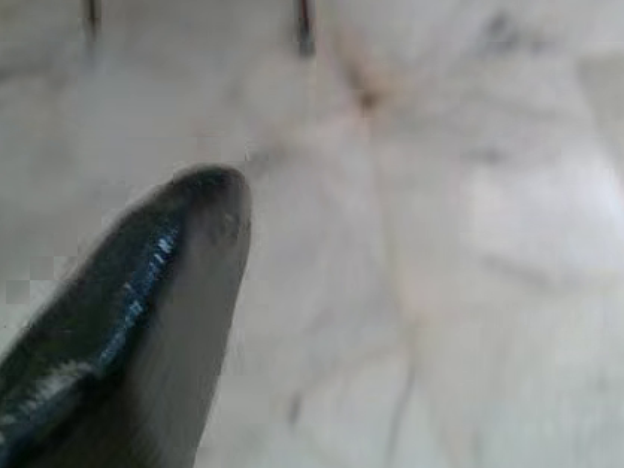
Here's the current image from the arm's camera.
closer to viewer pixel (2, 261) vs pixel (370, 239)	pixel (370, 239)
